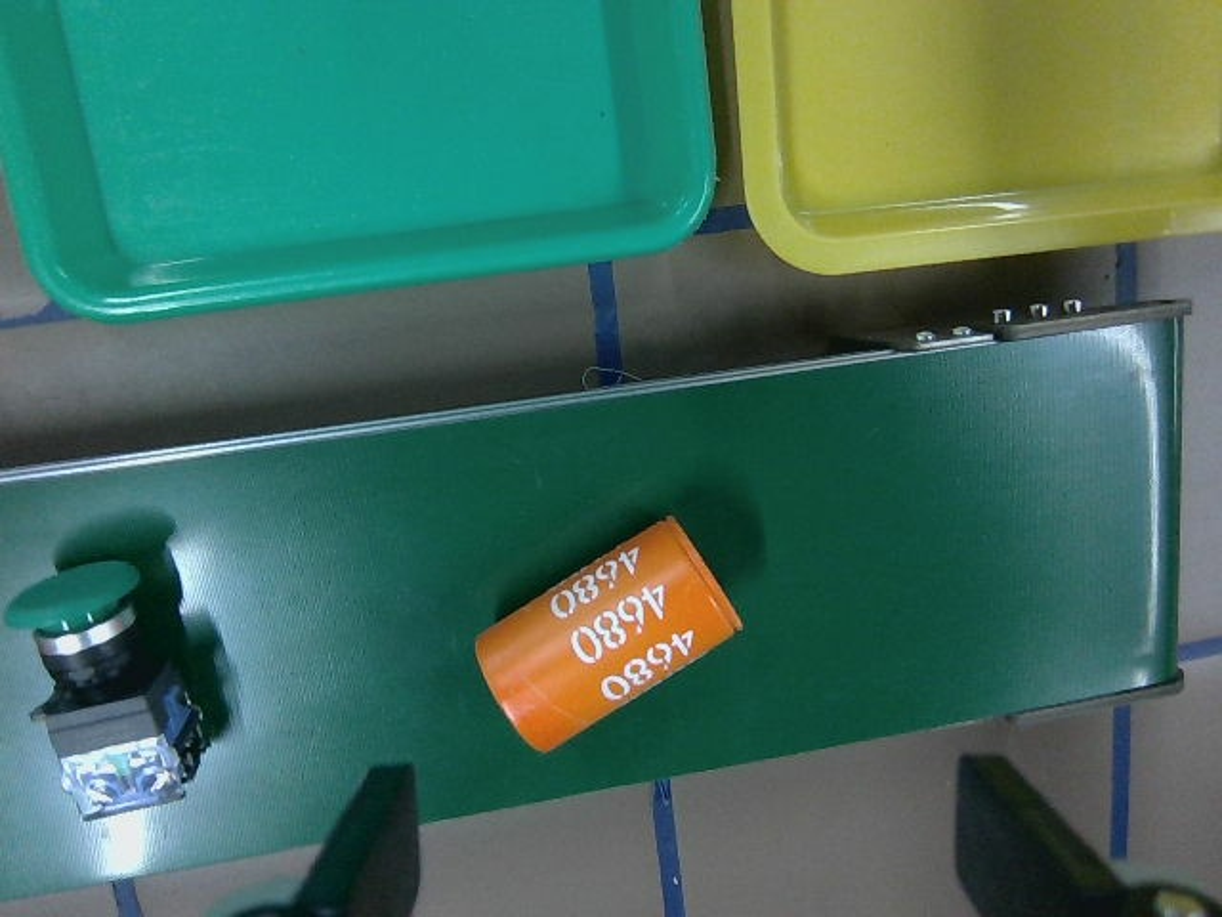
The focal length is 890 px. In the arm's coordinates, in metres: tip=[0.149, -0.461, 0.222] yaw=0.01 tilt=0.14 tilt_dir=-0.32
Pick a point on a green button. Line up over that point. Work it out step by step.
Green button: pixel (79, 597)
Going straight down, the gripper lands at: (595, 568)
Error right in the picture ≈ -0.162 m
Error up in the picture ≈ 0.002 m
Picture right, in the arm's axes = (cos(yaw), sin(yaw)) = (cos(0.01), sin(0.01)) = (1.000, 0.010)
Picture up, in the arm's axes = (-sin(yaw), cos(yaw)) = (-0.010, 1.000)
Move = error right × picture right + error up × picture up = -0.162 × (1.000, 0.010) + 0.002 × (-0.010, 1.000) = (-0.162, 0.000) m
Goal = tip + move = (0.149, -0.461) + (-0.162, 0.000) = (-0.013, -0.461) m
Distance to move = √((-0.162)² + 0.000²) = 0.162 m
Lined up before the move (within 0.02 m)? 0.162 ≥ 0.02, so no
